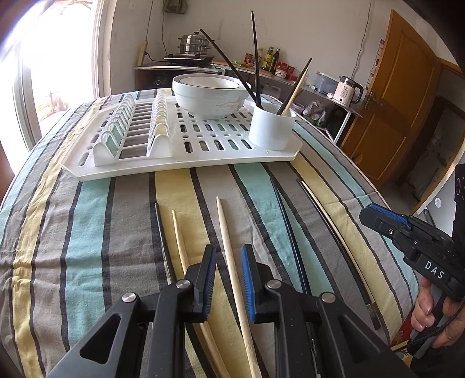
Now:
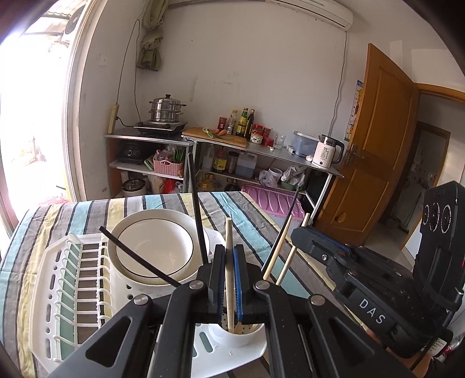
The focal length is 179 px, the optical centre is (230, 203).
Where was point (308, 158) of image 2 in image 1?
[329, 95]
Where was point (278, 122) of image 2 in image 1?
[302, 62]
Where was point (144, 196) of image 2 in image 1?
hidden
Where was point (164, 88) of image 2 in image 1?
[191, 28]
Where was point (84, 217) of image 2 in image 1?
[134, 96]
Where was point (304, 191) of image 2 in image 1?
[324, 127]
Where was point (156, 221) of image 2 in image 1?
[209, 77]
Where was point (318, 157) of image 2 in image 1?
[338, 95]
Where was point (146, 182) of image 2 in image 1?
hidden
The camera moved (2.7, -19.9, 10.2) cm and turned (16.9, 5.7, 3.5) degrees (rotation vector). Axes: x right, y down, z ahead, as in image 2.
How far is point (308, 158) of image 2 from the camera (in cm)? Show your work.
Match in image 1: (329, 95)
Lens distortion: too large to triangulate
Depth ≈ 124.1 cm
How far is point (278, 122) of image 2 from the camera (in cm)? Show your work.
Match in image 1: (302, 62)
Lens distortion: too large to triangulate
Depth ≈ 142.2 cm
